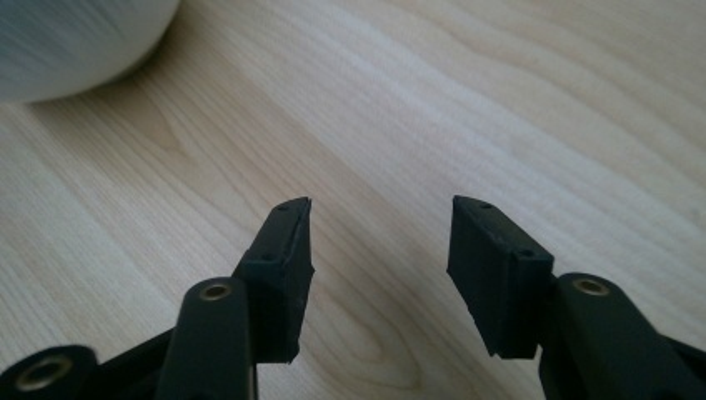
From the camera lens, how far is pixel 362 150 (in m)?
0.139

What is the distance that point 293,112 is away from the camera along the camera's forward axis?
14.5 cm

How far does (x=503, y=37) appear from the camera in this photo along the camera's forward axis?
150mm

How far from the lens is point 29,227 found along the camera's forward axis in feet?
0.447

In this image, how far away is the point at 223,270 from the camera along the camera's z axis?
0.424ft

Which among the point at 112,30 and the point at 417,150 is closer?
the point at 112,30

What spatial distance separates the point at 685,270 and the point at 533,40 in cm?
10.2

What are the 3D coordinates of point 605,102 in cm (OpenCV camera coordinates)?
(9.9, -3.8, 14.1)

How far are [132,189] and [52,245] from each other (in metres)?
0.035

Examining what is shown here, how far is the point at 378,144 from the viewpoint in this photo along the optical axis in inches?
5.50

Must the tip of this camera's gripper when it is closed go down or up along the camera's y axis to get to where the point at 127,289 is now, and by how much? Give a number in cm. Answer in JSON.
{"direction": "down", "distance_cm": 2.6}

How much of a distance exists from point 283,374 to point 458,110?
115 mm

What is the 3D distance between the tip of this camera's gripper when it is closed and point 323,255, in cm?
2.9

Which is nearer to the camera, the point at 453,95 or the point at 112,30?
the point at 112,30

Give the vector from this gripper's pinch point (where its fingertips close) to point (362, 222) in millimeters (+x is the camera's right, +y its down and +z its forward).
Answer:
(-5, 2, 19)

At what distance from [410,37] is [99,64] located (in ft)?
0.375

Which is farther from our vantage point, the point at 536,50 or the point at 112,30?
the point at 536,50

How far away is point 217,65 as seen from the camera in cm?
15.2

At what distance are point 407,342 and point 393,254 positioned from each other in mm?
30

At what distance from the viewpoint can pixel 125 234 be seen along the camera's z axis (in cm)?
13.4

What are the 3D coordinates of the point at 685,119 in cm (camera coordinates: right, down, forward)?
(12.7, -3.1, 13.7)

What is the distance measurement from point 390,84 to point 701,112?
0.119 meters

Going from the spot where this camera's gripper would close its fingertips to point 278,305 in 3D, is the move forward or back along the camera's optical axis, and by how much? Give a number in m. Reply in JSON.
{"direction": "back", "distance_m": 0.042}

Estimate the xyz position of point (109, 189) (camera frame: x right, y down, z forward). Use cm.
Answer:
(-9.4, -0.4, 13.9)

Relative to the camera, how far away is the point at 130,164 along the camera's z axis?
0.142 meters
